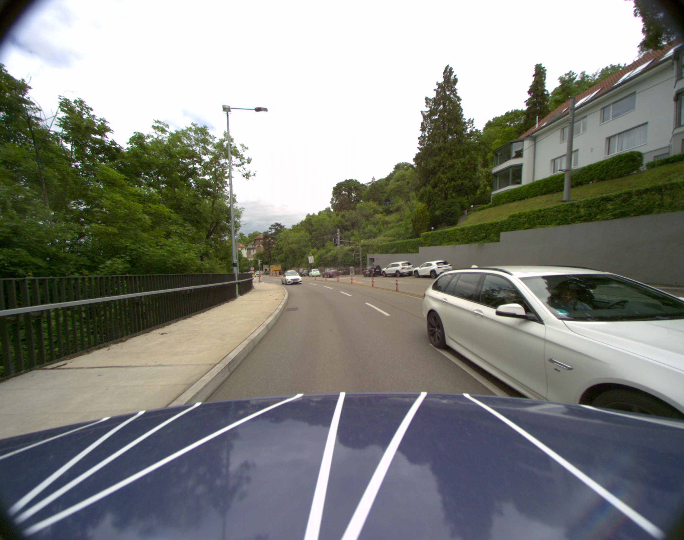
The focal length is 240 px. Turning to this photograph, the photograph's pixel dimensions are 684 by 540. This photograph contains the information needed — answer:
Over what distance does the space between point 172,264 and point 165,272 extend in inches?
24.6

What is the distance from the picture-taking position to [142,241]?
8.65 m

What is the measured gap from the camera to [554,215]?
14.6 meters

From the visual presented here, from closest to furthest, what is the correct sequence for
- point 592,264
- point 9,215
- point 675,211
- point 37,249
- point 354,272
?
1. point 37,249
2. point 9,215
3. point 675,211
4. point 592,264
5. point 354,272

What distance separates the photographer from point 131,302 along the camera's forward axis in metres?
5.04

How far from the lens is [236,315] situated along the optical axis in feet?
27.5

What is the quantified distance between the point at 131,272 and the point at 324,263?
42.5 meters

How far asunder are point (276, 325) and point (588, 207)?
55.3 ft

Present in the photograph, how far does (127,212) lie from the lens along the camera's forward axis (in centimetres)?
812

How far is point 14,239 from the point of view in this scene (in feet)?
21.3

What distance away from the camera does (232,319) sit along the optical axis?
758 cm

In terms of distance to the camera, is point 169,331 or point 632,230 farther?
point 632,230

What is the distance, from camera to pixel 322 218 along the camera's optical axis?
69.2m

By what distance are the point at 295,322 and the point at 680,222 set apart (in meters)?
15.0

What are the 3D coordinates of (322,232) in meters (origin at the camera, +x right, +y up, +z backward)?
(-6.58, 12.84, -77.61)

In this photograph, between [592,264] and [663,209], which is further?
[592,264]

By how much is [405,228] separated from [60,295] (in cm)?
4322

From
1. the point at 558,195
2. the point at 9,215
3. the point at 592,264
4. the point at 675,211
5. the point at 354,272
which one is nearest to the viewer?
the point at 9,215

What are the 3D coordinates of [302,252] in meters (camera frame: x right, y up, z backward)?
(-11.65, 5.89, -69.14)

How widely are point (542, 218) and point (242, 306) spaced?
18.5 metres

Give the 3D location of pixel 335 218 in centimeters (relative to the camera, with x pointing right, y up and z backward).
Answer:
(-244, 1585, -7026)

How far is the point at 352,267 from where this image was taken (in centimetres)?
4050
